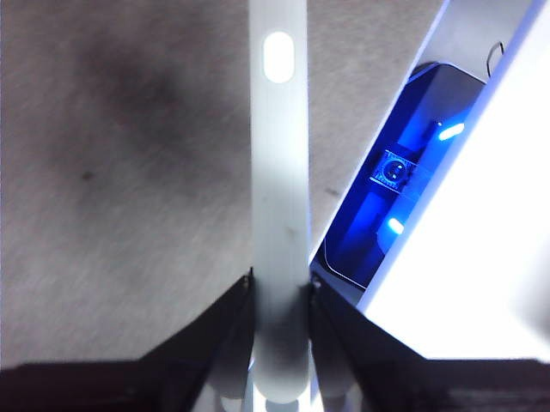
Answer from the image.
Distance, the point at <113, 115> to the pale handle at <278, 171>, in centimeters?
18.1 centimeters
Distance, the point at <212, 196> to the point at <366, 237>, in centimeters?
71.4 centimeters
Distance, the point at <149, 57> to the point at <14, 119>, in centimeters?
9.9 centimeters
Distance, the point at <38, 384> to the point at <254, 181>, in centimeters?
7.4 centimeters
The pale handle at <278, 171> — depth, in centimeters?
11.3 centimeters
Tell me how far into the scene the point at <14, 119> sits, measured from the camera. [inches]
10.0 inches
